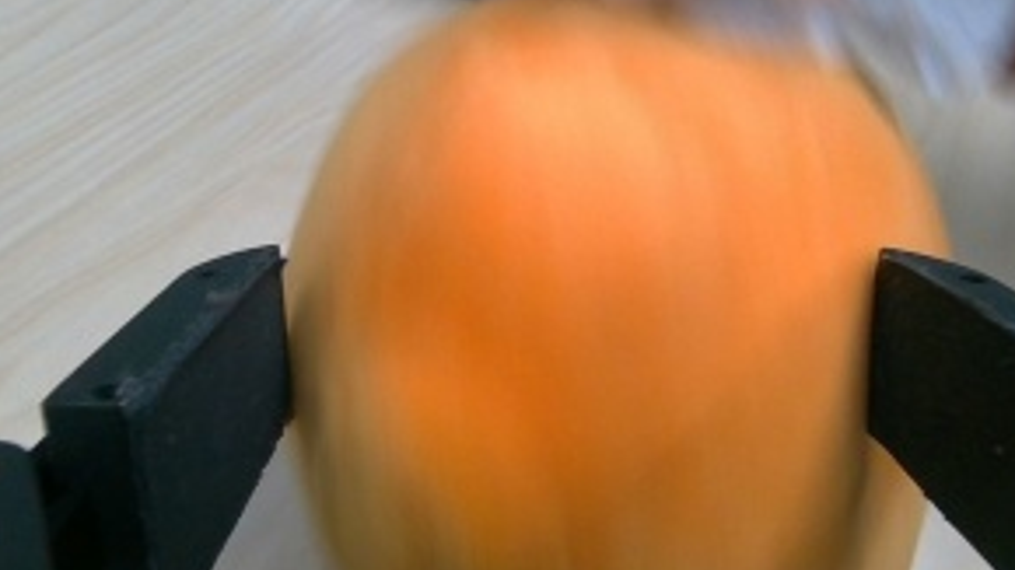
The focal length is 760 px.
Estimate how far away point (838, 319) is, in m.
0.091
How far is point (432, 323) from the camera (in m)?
0.084
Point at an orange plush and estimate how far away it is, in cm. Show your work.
Position in the image: (617, 190)
Opposite edges: (292, 323), (866, 323)
Apparent size = 866 − 292 = 574 px
True size ≈ 7.3 cm
Depth = focal length × true size / apparent size = 760 × 7.3 / 574 = 9.7 cm
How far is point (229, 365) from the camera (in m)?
0.082
